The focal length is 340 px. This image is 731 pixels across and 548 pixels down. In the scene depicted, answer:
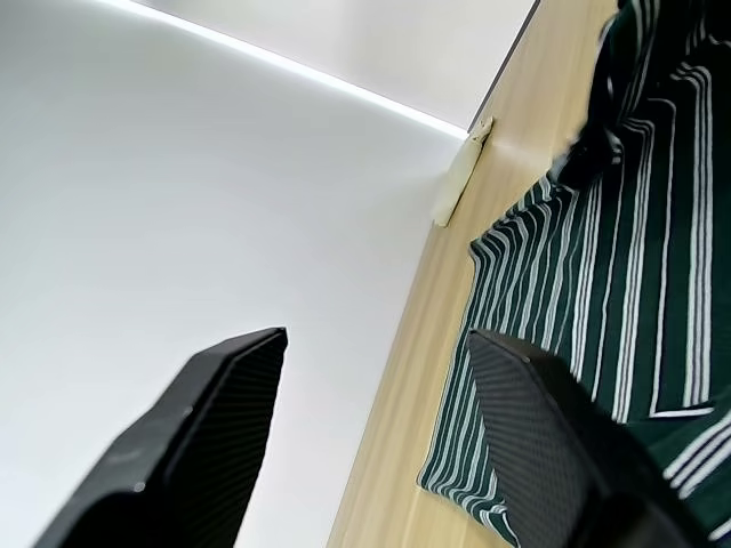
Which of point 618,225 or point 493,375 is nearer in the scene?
point 493,375

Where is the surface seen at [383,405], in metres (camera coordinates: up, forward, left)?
(-0.204, 0.645, -0.022)

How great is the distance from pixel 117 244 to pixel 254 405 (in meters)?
0.772

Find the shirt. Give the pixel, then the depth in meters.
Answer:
(616, 287), 0.195 meters

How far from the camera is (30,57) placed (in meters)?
0.764

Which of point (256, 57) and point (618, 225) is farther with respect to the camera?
point (256, 57)

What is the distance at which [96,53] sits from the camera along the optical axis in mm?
799

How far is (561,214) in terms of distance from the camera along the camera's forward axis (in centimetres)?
27.9

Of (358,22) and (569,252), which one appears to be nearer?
(569,252)

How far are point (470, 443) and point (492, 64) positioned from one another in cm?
81.6

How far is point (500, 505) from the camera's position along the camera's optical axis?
0.761 ft

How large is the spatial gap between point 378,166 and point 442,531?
0.764 meters

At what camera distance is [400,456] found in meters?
0.476

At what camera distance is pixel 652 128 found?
0.201m

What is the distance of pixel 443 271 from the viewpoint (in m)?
0.616

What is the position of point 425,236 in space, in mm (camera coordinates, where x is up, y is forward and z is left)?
(142, 818, -128)

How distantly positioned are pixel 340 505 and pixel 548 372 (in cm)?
67.8

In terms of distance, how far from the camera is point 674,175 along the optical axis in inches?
7.11
